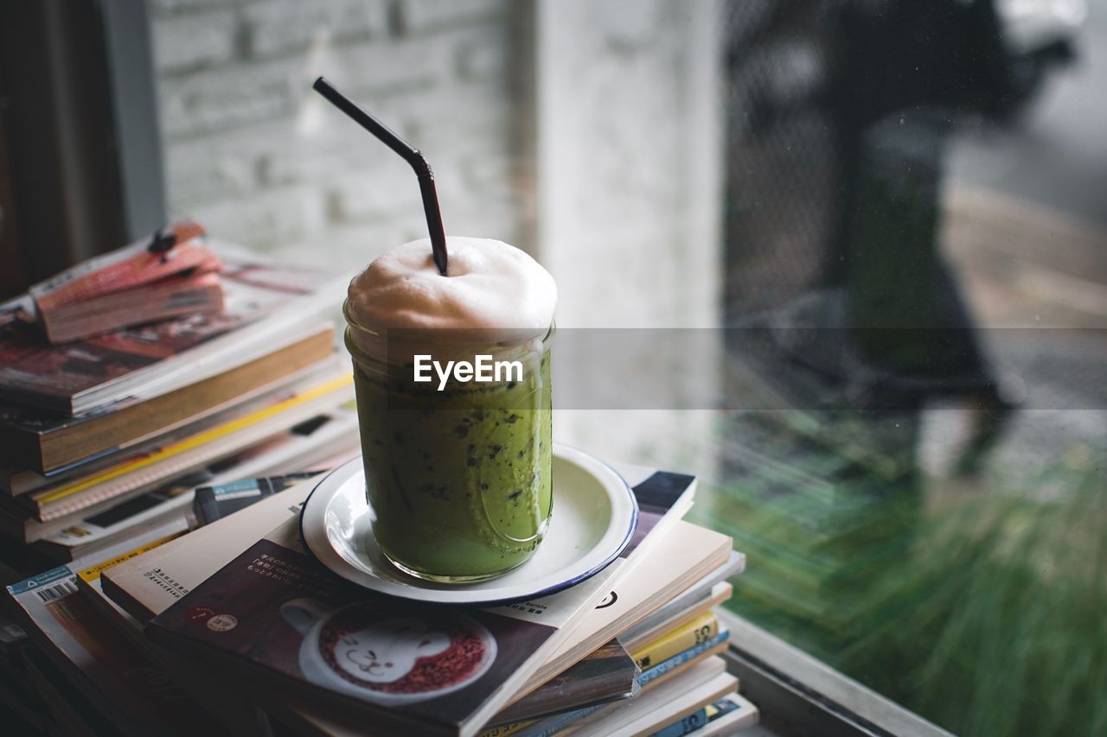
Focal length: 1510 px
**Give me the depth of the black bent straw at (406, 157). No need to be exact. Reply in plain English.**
The camera is 62 cm from the black bent straw at (406, 157).

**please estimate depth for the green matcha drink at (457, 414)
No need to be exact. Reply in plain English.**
Estimated at 59 cm.

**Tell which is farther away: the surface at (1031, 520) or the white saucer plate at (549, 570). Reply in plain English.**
I think the surface at (1031, 520).

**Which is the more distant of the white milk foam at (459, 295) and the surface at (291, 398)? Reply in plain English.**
The surface at (291, 398) is further.

